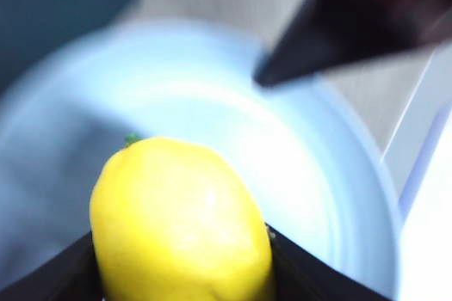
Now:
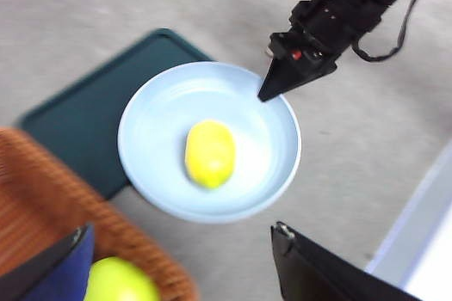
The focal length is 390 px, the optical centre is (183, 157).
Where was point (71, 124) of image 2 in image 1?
out of view
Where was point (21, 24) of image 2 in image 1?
out of view
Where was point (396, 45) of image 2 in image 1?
out of view
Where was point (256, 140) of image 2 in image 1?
[172, 77]
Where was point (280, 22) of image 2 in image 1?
out of view
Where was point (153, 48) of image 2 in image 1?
out of view
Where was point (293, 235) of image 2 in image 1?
on the gripper
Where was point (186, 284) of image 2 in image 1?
out of view
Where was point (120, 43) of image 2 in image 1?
out of view
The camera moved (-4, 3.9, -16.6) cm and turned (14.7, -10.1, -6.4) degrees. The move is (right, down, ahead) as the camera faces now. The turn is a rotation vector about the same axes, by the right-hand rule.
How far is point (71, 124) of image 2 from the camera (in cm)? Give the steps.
In image 1: out of view, so can't triangulate
Depth ≈ 50.1 cm
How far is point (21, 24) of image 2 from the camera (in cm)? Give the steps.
In image 1: out of view, so can't triangulate
Depth ≈ 59.6 cm
